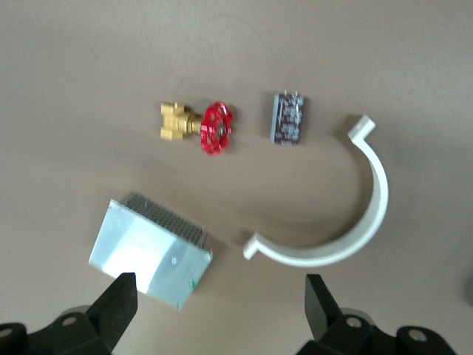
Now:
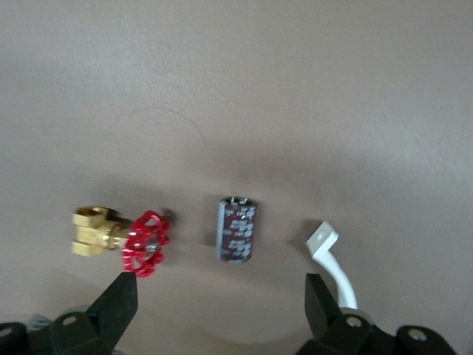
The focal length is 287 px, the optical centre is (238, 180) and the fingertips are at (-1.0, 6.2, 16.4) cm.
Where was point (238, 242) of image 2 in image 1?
[289, 127]
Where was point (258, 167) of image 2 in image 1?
[308, 66]
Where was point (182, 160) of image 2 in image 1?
[244, 62]
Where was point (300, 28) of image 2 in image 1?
out of view
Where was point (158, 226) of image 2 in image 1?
[225, 115]
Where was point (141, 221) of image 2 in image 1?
[212, 109]
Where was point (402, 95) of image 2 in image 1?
out of view
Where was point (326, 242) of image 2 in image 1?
[364, 129]
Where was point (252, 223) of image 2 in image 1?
[301, 113]
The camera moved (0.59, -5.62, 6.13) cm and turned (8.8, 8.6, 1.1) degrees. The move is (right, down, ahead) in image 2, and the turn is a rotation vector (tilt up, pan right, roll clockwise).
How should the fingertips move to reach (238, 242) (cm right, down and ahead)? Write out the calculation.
Same point in image 1: (289, 127)
Lens distortion: small
Corrected for the turn = (289, 127) rotated by (-8.8, -8.6, -1.1) degrees = (244, 172)
Parallax in y = 172 - 242 = -70 px
Pixels from centre = 172 - 180 = -8 px
Depth = (focal length · move down - pixels from centre · move ahead) / parallax = (287 · (-5.62) - (-8) · 6.13) / (-70) = (-1612.94 - (-49.04)) / (-70) = -1563.9 / (-70) = 22.3 cm
Right of the camera = (x - centre x) · depth / focal length = (238 - 238) · 22.3 / 287 = 0.0 cm
Down from the camera = (y - centre y) · depth / focal length = (242 - 180) · 22.3 / 287 = 4.8 cm
From the fingertips = (right, down, depth) - fingertips = (0.0, 4.8, 22.3) - (-1.0, 6.2, 16.4) = (1.0, -1.4, 5.9) cm
Between the fingers? no
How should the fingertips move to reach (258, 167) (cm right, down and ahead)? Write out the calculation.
Same point in image 1: (308, 66)
Lens distortion: small
Corrected for the turn = (308, 66) rotated by (-8.8, -8.6, -1.1) degrees = (260, 116)
Parallax in y = 116 - 167 = -51 px
Pixels from centre = 116 - 180 = -64 px
Depth = (focal length · move down - pixels from centre · move ahead) / parallax = (287 · (-5.62) - (-64) · 6.13) / (-51) = (-1612.94 - (-392.32)) / (-51) = -1220.62 / (-51) = 23.9 cm
Right of the camera = (x - centre x) · depth / focal length = (258 - 238) · 23.9 / 287 = 1.7 cm
Down from the camera = (y - centre y) · depth / focal length = (167 - 180) · 23.9 / 287 = -1.1 cm
From the fingertips = (right, down, depth) - fingertips = (1.7, -1.1, 23.9) - (-1.0, 6.2, 16.4) = (2.7, -7.3, 7.5) cm
Between the fingers? no
